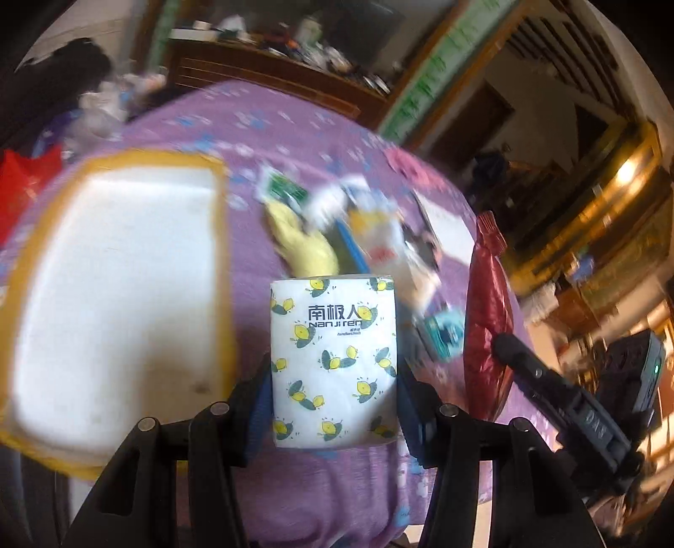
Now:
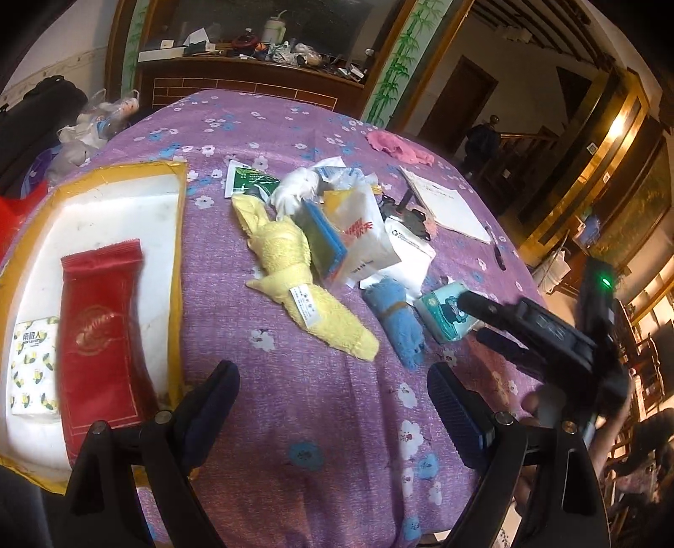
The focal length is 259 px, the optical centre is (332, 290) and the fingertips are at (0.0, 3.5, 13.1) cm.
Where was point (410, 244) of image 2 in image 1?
[421, 273]
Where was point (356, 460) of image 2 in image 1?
[363, 452]
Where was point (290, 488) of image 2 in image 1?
[308, 473]
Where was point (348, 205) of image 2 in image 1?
[375, 232]
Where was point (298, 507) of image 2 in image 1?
[314, 490]
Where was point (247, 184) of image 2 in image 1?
[278, 190]
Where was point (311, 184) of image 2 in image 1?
[339, 202]
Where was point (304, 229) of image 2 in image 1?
[333, 246]
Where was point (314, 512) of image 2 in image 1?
[326, 495]
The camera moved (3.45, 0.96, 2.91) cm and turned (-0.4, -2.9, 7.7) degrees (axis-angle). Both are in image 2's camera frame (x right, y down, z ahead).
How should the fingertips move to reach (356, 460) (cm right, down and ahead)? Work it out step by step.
Match in image 1: (363, 452)
Lens distortion: too large to triangulate
Estimated depth: about 15.1 cm
Right of the camera: about 1.7 cm
Down from the camera: about 11.8 cm
Offset = (right, down, depth) - fingertips = (1.7, 11.8, 15.1) - (0.0, 3.5, 13.1) = (1.7, 8.3, 2.0) cm
Between the fingers? no
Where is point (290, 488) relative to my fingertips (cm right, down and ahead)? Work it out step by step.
Match in image 1: (308, 473)
Lens distortion: too large to triangulate
Estimated depth: about 12.7 cm
Right of the camera: about -2.7 cm
Down from the camera: about 12.5 cm
Offset = (right, down, depth) - fingertips = (-2.7, 12.5, 12.7) - (0.0, 3.5, 13.1) = (-2.7, 9.0, -0.4) cm
Between the fingers? no
